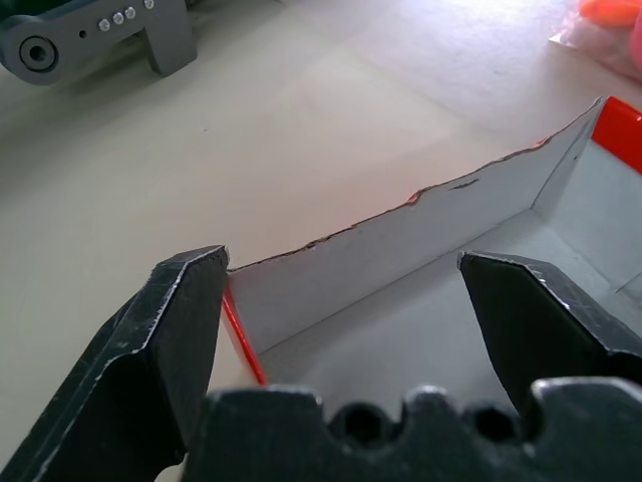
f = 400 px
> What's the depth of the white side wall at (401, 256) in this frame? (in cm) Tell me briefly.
Close to 17.0 cm.
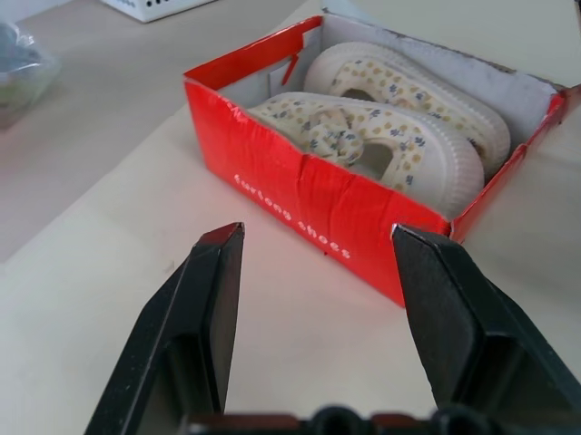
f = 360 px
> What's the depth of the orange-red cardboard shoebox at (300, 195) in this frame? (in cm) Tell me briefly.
Close to 19.6 cm.
